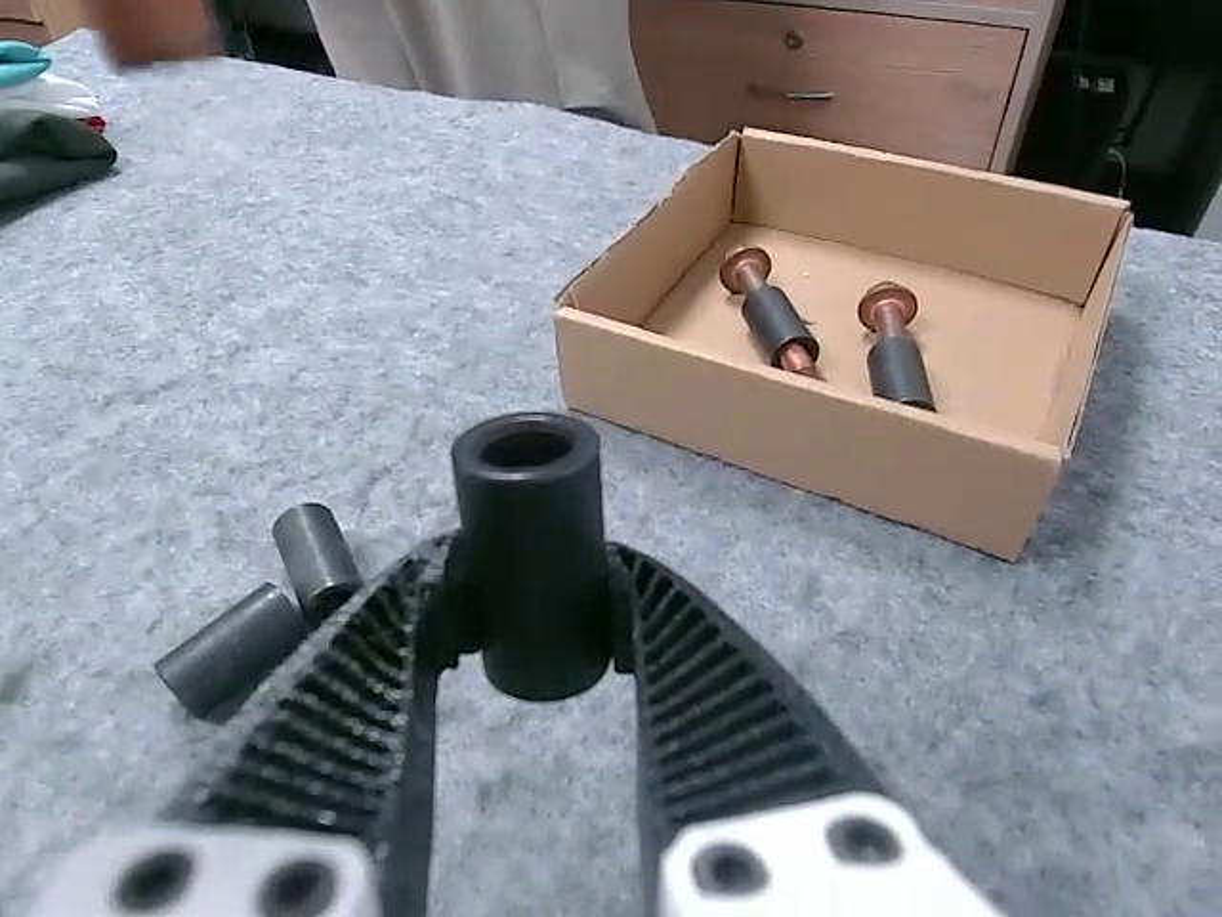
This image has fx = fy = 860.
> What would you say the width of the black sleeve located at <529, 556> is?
2.1 centimetres
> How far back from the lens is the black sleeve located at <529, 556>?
11.6 centimetres
